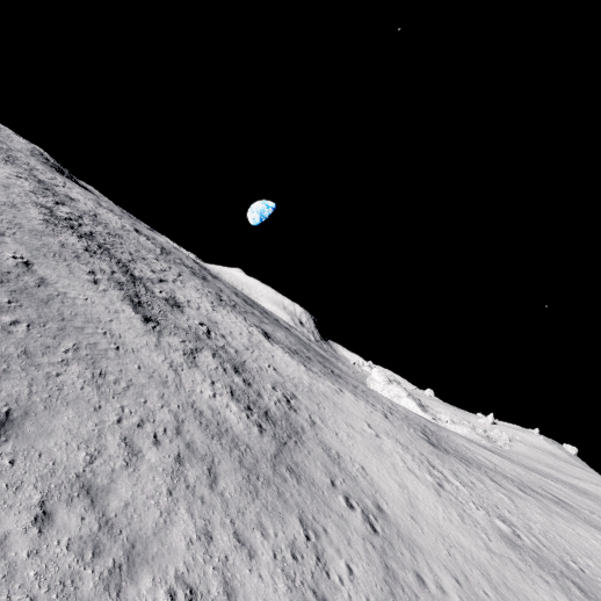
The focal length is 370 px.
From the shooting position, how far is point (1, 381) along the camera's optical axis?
9611mm

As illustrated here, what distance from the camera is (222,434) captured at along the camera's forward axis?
14.1 m

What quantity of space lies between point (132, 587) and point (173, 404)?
7107 mm

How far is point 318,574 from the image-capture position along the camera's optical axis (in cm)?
1054

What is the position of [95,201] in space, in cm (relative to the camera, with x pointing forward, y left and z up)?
(6297, 3547, 1714)

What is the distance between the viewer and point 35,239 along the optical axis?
20701 mm

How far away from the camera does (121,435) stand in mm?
10664

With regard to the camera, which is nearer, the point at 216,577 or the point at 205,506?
the point at 216,577

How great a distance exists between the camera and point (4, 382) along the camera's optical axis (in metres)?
9.63

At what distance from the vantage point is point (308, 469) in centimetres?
1572

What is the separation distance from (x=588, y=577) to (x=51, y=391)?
28289mm

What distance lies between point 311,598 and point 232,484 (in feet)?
12.1

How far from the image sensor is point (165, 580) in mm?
7705

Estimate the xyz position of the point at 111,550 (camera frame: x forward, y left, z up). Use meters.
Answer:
(7.56, 3.83, -5.06)

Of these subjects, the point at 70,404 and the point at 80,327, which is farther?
the point at 80,327

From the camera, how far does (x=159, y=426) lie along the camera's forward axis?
12.2 meters

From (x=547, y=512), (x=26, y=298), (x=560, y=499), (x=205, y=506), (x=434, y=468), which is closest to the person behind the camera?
(x=205, y=506)

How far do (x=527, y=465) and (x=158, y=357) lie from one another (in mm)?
58599

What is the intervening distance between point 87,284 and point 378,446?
780 inches

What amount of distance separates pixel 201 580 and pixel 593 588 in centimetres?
2287

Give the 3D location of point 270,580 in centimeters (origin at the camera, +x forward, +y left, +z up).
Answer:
(939, 75, -696)

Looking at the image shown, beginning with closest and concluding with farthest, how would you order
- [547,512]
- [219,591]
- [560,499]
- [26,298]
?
[219,591] < [26,298] < [547,512] < [560,499]

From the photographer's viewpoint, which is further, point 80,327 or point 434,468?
point 434,468
